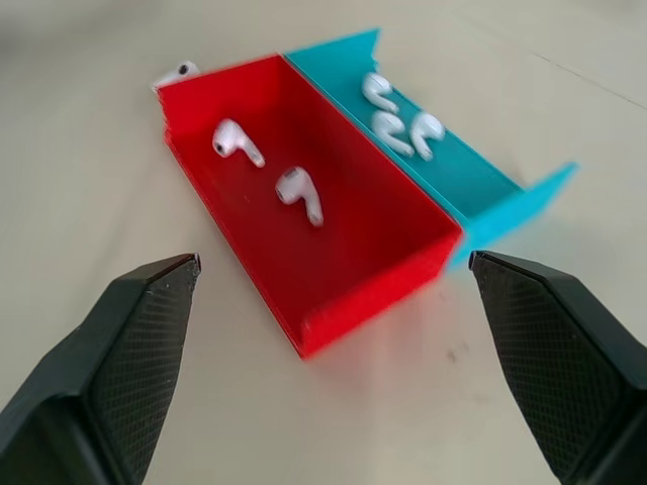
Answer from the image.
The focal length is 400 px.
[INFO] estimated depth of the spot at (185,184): 26.5 centimetres
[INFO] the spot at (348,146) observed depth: 25.3 centimetres
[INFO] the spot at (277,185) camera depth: 25.7 centimetres
